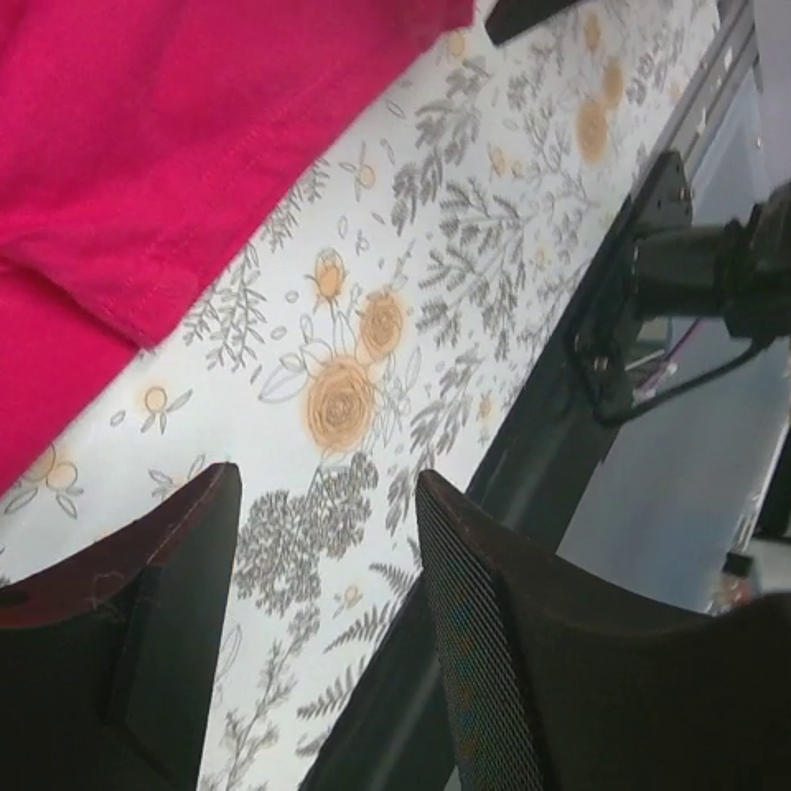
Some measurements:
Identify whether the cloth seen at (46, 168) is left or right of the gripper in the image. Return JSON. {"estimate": "left"}
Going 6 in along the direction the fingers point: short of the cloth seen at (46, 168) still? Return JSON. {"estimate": false}
